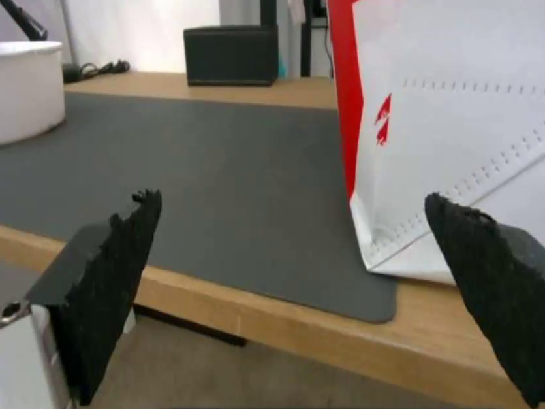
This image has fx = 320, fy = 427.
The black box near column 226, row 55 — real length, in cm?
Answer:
approx. 21.4 cm
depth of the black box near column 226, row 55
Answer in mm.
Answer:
approx. 728 mm
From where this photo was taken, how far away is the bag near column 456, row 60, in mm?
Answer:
approx. 180 mm
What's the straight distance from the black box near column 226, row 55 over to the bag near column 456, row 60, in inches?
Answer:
approx. 24.1 in
